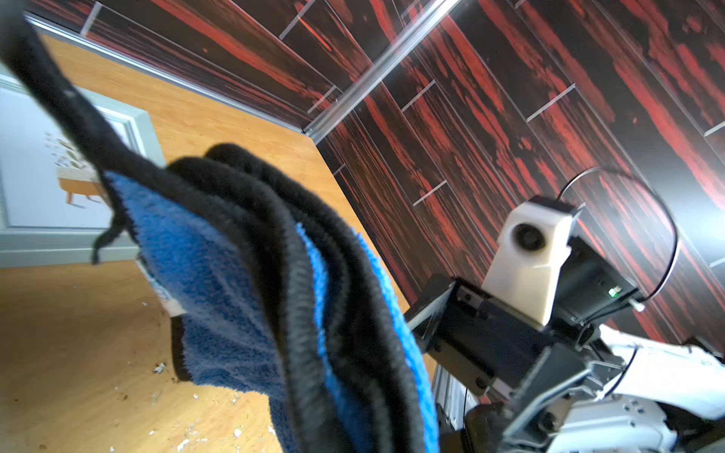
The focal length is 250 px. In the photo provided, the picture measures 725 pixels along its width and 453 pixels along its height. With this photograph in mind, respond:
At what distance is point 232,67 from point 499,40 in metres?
0.616

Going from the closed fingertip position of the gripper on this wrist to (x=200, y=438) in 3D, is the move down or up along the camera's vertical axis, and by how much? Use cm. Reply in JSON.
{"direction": "down", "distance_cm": 12.3}

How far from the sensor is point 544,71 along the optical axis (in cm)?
59.7

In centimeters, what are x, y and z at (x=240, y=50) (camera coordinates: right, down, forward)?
(-23.2, -30.3, 46.5)

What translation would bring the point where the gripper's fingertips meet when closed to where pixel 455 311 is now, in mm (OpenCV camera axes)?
(74, 16, 117)

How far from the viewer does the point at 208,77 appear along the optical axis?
0.472 meters

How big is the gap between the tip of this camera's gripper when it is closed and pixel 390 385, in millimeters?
41

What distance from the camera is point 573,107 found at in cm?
58.5

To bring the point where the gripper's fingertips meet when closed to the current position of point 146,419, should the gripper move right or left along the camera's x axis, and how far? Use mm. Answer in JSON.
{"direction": "left", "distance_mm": 175}

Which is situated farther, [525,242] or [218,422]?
[218,422]

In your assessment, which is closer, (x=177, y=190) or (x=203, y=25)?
(x=177, y=190)

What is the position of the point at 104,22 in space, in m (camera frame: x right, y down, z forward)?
(-0.344, -0.251, 0.332)

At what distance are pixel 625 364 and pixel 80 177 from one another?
1.895ft

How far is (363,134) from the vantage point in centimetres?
76.1

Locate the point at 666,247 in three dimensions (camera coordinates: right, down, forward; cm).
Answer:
(66.1, 4.3, 55.6)

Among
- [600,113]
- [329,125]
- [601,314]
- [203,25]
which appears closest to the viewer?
[601,314]

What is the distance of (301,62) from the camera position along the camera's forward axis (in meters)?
0.569

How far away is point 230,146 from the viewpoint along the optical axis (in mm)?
75

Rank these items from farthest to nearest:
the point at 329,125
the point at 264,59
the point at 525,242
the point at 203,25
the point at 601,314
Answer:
1. the point at 329,125
2. the point at 264,59
3. the point at 203,25
4. the point at 601,314
5. the point at 525,242

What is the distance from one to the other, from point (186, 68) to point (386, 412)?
575 millimetres

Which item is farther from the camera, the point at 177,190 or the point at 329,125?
the point at 329,125

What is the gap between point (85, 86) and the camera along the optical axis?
30.1 cm

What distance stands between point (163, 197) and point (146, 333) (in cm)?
24.3

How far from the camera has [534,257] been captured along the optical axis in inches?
6.81

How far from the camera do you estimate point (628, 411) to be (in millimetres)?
347

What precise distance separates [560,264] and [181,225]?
0.205 meters

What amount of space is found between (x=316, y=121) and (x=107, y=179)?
0.774 meters
